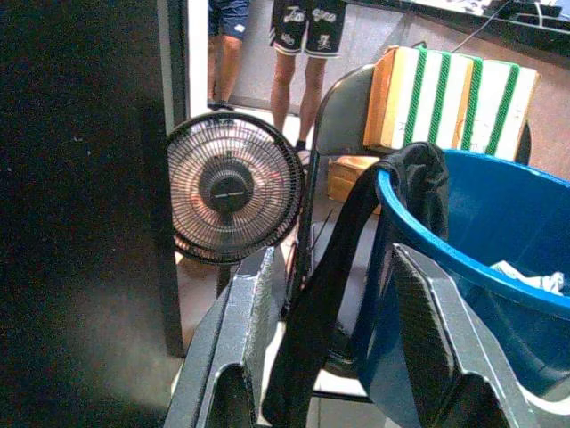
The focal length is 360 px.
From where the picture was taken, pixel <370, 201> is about 16.3 inches away.
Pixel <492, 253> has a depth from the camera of 20.8 inches.
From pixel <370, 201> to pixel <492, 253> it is 9.8 inches.
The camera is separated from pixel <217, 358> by 2.8 inches.
